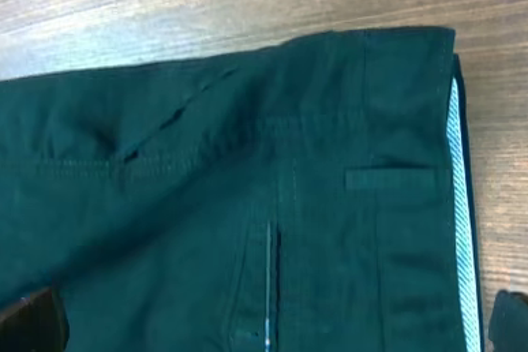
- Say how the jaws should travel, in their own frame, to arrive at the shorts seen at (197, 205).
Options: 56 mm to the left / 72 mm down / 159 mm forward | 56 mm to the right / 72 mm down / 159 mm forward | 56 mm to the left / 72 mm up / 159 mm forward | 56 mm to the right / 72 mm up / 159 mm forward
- 56 mm to the left / 72 mm down / 159 mm forward
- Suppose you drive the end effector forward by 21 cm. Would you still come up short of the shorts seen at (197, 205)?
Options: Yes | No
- No
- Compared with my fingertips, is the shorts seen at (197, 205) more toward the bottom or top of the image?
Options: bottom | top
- top
